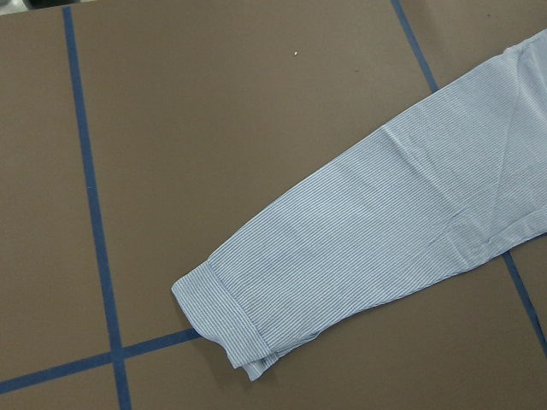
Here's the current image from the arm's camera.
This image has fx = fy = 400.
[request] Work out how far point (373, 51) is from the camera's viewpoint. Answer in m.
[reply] 0.442 m.
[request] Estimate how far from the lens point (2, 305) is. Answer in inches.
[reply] 13.4 in.
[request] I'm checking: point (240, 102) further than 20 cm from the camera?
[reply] Yes.
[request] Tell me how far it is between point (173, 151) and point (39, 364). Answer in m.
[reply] 0.218 m.
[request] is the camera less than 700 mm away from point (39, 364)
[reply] Yes.
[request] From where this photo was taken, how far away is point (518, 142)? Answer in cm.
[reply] 42.7 cm.
